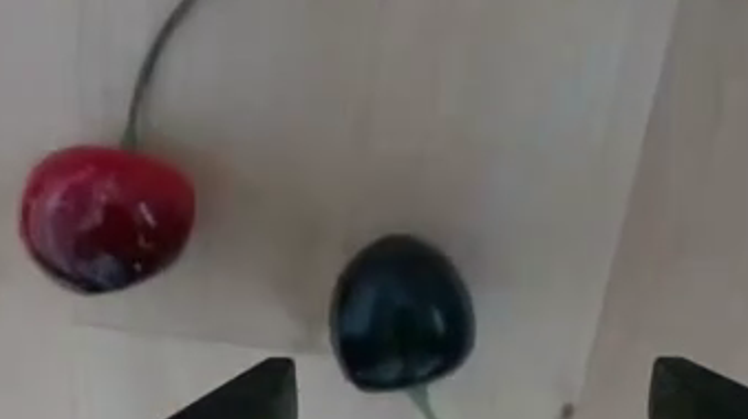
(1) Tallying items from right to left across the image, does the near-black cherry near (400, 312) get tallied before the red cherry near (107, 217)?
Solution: yes
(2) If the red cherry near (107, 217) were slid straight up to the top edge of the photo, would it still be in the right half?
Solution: no
